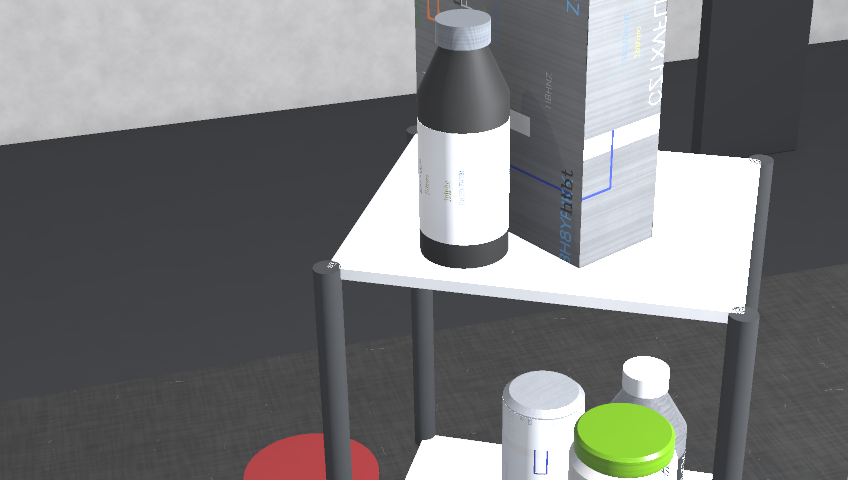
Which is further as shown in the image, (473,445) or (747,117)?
(747,117)

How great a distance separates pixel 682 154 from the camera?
0.908 m

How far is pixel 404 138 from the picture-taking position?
11.215ft

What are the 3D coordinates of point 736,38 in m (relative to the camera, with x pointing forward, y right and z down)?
(3.121, 0.709, -0.457)

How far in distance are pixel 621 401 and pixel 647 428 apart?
5.6cm

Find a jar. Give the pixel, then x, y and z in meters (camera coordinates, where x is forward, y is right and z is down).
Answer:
[622, 445], at (0.824, 0.119, 0.123)

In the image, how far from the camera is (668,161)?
0.898m

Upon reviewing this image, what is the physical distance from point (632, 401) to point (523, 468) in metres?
0.082

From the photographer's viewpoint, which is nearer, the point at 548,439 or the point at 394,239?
the point at 394,239

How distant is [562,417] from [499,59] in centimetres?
23.7

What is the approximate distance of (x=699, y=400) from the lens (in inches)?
43.97

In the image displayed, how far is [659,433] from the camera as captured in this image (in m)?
0.834

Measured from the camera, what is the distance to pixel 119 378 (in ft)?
8.155

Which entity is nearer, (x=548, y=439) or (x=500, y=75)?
(x=500, y=75)

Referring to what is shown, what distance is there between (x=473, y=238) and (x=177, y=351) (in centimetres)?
187.2

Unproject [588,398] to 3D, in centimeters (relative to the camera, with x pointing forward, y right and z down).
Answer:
(112.2, 13.4, 12.9)

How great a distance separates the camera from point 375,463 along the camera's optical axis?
1.044 metres

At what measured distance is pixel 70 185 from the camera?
10.542 feet
